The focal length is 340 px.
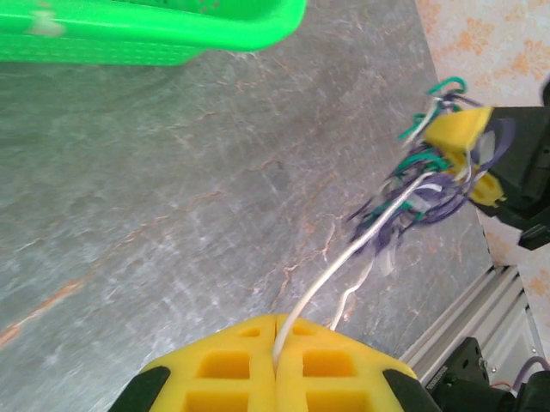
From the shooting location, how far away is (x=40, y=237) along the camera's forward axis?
0.19m

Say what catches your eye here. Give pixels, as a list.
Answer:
- whitish wire [344, 257]

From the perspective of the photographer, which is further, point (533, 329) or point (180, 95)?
point (533, 329)

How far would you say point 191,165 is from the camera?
0.811ft

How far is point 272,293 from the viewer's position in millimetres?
273

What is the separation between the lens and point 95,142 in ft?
0.69

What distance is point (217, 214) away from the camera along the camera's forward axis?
25.4 cm

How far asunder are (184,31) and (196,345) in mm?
135

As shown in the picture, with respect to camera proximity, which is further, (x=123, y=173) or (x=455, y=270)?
(x=455, y=270)

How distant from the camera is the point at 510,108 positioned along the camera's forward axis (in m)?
0.21

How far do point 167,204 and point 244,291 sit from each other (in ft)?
0.29

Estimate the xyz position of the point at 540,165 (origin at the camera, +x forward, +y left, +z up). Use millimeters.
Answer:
(197, -159, 24)

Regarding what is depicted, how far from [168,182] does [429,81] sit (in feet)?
1.41

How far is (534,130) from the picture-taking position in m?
0.20

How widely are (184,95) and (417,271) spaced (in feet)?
1.05

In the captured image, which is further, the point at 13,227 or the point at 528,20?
the point at 528,20

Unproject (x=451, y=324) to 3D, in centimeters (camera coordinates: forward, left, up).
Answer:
(42.8, -23.1, -15.0)

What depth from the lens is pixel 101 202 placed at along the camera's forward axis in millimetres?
208
